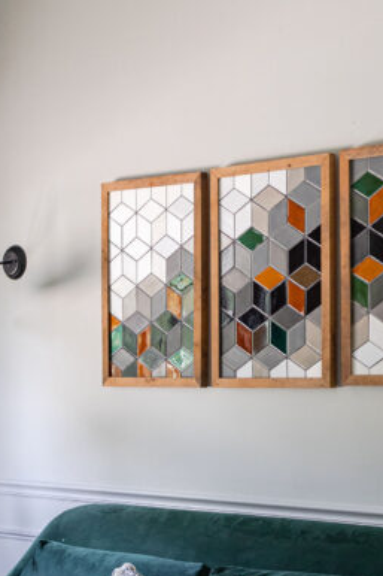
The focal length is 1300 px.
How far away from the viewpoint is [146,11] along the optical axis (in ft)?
15.3

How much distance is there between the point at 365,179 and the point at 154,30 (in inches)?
43.8

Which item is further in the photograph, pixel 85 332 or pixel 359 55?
pixel 85 332

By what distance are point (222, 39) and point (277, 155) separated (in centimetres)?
47

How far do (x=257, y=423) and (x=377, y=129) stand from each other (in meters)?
1.01

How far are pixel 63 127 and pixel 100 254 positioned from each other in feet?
1.72

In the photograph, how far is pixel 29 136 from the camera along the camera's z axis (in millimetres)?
5100

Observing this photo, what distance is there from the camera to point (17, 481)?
16.6ft

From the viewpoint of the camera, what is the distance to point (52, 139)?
16.4ft

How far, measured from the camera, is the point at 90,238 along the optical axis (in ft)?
15.8

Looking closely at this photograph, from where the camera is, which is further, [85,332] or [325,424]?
[85,332]

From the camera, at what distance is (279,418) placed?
415cm

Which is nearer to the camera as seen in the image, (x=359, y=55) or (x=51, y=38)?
(x=359, y=55)

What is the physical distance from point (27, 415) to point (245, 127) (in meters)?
1.48

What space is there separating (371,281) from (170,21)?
49.9 inches

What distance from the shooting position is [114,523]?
14.5 feet

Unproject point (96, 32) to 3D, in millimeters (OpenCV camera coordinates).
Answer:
(-340, -913, 4845)

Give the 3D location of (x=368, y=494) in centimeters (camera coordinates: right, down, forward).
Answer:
(54, 62, 389)

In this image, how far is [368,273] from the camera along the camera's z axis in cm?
390

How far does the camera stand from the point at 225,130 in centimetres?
437

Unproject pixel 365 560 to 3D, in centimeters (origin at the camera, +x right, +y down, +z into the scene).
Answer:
(50, 78, 366)
